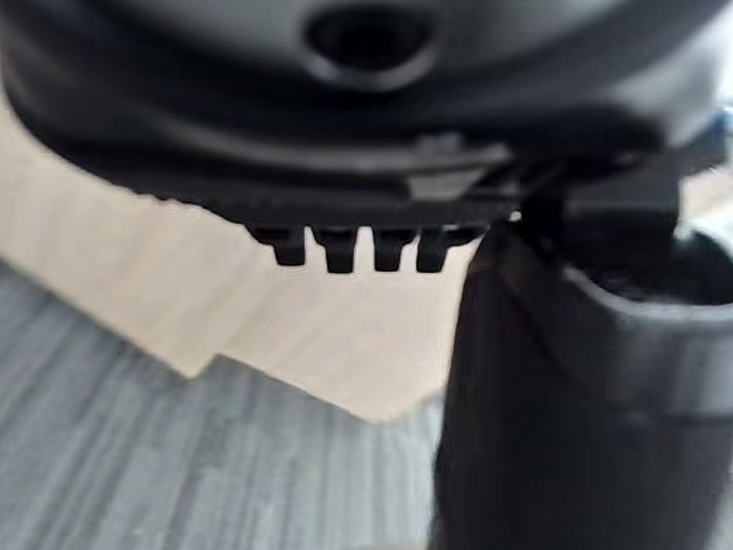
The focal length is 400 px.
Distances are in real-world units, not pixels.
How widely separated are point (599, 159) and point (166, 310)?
0.82 m

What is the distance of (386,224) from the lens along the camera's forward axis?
0.07 m

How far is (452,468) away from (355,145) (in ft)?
0.17

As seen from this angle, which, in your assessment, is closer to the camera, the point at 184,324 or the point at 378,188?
the point at 378,188

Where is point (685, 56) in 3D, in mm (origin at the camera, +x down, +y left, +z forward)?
(-26, -38, 48)

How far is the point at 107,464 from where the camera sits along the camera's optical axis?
59.9 cm

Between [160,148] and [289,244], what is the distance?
0.05m

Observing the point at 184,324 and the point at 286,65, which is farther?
the point at 184,324

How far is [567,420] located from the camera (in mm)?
49

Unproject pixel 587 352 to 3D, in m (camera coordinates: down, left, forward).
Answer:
(0.009, -0.027, 0.048)

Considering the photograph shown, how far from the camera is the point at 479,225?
6.8 cm

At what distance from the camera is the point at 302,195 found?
63 mm

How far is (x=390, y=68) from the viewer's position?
49 millimetres

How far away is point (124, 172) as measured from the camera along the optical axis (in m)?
0.07

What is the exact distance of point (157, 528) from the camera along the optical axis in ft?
1.93

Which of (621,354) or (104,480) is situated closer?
(621,354)

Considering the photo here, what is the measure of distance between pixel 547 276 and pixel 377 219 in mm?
29

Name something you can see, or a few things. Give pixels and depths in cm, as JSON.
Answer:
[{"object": "pale door", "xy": [125, 275], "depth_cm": 74.3}]
